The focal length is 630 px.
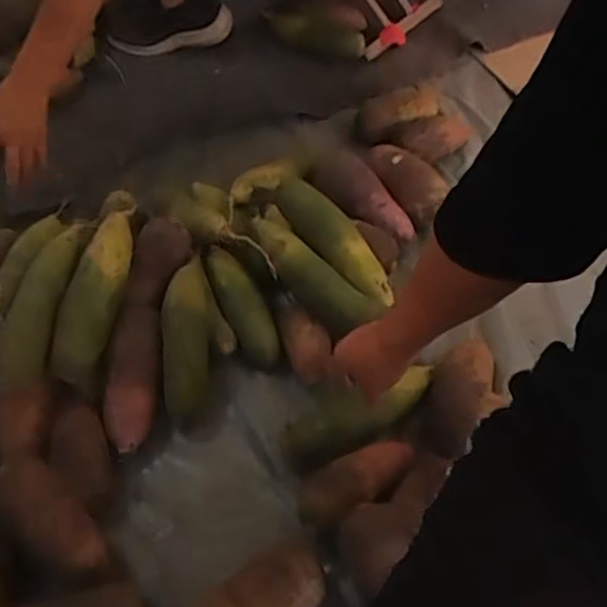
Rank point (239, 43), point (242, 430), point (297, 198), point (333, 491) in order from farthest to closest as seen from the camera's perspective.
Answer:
point (239, 43) → point (297, 198) → point (242, 430) → point (333, 491)

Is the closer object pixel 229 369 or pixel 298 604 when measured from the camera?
pixel 298 604

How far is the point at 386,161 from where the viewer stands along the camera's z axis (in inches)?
36.86

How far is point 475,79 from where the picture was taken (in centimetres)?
115.3

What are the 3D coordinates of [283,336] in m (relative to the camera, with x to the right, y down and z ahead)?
(-0.026, 0.043, 0.810)

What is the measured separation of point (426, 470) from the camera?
2.166 ft

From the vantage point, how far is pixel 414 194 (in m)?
0.89

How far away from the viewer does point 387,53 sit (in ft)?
4.00

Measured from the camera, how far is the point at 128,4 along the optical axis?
1.23m

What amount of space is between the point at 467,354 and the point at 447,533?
400 mm

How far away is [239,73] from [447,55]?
42.8 centimetres

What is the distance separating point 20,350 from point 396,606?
0.54 m

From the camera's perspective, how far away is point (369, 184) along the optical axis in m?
0.90

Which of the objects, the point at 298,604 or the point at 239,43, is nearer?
the point at 298,604

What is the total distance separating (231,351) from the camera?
0.78 meters

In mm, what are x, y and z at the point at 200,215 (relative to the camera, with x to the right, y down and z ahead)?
(-131, -112, 814)

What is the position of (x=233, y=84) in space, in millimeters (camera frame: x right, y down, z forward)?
(-134, -420, 1232)

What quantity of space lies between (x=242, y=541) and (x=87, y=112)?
0.84m

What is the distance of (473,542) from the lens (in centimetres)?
35.8

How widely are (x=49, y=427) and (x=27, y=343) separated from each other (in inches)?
3.81

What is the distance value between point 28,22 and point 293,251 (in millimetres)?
715

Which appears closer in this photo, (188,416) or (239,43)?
(188,416)

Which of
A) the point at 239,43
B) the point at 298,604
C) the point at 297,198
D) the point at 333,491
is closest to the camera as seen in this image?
the point at 298,604
